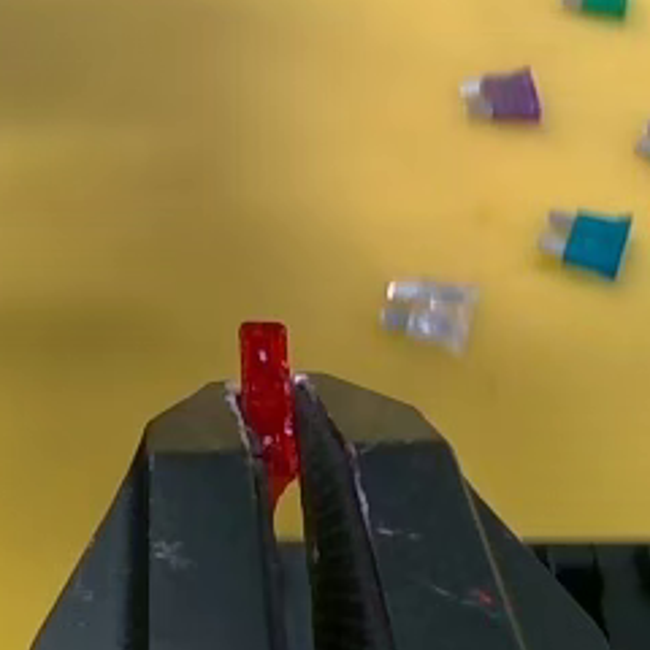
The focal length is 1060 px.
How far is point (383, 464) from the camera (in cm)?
7.6
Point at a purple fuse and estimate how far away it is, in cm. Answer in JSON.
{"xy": [505, 96], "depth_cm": 27.7}
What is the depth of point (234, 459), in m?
0.076
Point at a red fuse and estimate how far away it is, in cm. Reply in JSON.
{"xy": [269, 399], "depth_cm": 10.0}
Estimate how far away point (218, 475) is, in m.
0.074
